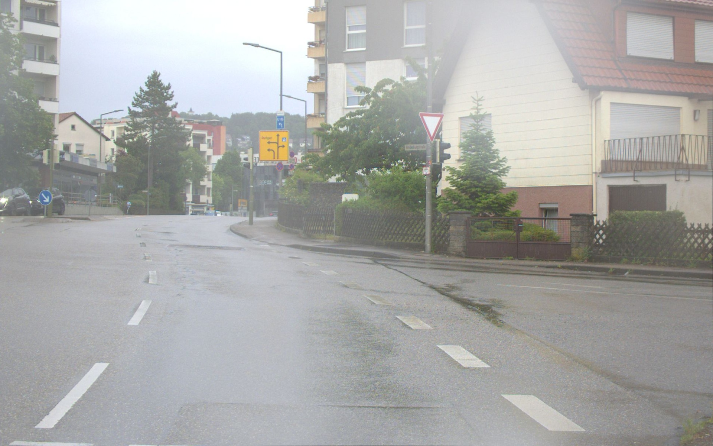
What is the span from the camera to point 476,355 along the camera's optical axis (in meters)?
12.3

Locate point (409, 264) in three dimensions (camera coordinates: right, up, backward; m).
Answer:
(1.20, -0.99, -27.54)

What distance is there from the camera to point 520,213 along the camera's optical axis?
32.2 m

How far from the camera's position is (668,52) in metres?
34.5

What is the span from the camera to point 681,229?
27.6 meters

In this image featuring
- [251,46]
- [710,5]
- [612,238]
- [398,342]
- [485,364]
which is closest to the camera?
[485,364]

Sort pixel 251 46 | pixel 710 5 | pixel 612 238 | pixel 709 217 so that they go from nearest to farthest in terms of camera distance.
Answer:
pixel 709 217 → pixel 612 238 → pixel 710 5 → pixel 251 46

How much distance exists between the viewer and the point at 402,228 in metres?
33.7

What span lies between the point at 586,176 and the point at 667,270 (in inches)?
305

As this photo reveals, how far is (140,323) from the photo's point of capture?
1419cm

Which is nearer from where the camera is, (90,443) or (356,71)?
(90,443)

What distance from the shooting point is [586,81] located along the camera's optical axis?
33.4 metres

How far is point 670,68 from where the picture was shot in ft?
112

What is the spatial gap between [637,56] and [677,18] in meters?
1.90

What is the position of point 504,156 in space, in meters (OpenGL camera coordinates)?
(3.88, 1.59, -32.74)

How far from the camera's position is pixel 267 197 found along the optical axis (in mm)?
62780

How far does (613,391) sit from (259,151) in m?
41.6

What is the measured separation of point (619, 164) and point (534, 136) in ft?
11.0

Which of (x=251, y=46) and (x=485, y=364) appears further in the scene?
(x=251, y=46)

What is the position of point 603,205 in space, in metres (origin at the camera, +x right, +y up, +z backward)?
(6.46, 0.34, -32.95)

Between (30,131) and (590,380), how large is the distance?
67.0 meters

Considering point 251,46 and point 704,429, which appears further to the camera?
point 251,46

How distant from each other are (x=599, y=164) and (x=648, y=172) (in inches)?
67.7
